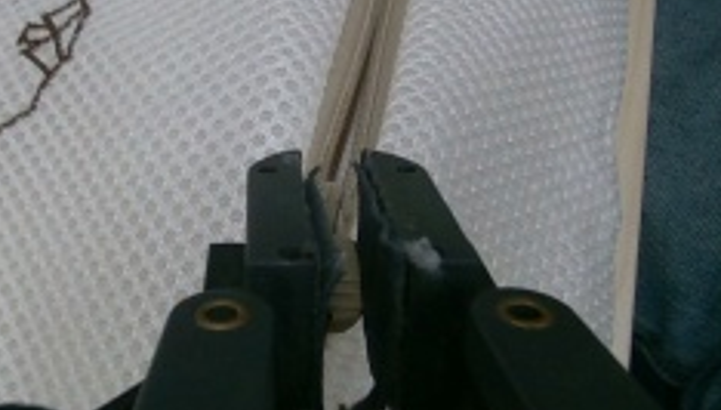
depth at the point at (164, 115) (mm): 156
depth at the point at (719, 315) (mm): 277
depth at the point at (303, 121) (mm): 159
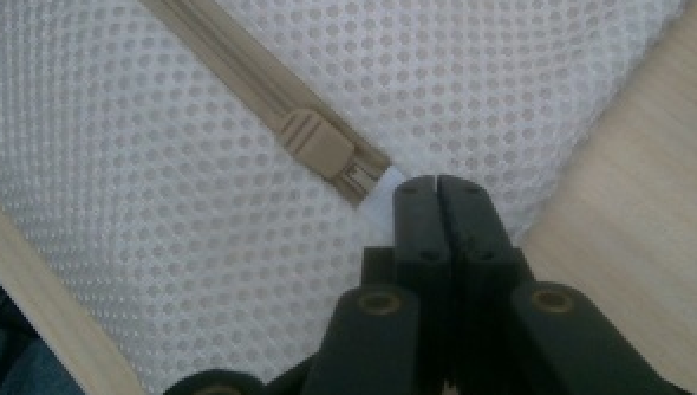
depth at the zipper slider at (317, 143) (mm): 119
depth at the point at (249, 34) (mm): 126
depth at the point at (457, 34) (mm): 120
